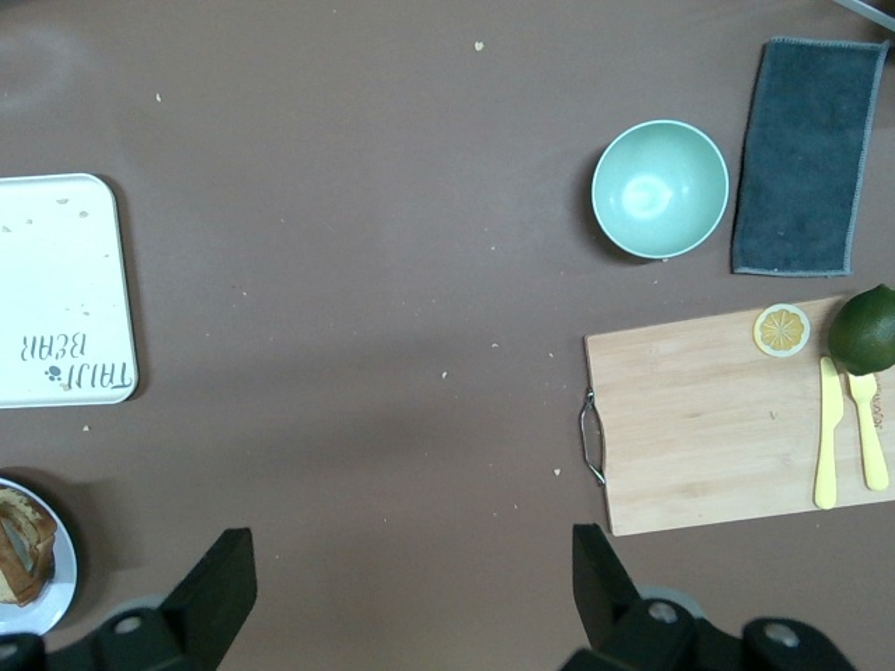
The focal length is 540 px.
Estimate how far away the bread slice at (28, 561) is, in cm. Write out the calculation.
True size ≈ 12.4 cm
Edge pixels: (28, 496), (28, 603)
Apparent size = 603 - 496 = 107 px
Distance = focal length · true size / apparent size = 540 · 12.4 / 107 = 62.6 cm
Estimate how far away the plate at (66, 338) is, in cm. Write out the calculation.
True size ≈ 26.9 cm
Edge pixels: (59, 174), (69, 405)
Apparent size = √((69 - 59)² + (405 - 174)²) = 231 px
Distance = focal length · true size / apparent size = 540 · 26.9 / 231 = 62.9 cm
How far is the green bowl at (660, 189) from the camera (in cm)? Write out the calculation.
True size ≈ 13.5 cm
Edge pixels: (660, 120), (660, 257)
Apparent size = 257 - 120 = 137 px
Distance = focal length · true size / apparent size = 540 · 13.5 / 137 = 53.2 cm
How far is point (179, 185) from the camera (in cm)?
60.8
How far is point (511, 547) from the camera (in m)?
0.642
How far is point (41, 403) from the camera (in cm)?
64.5
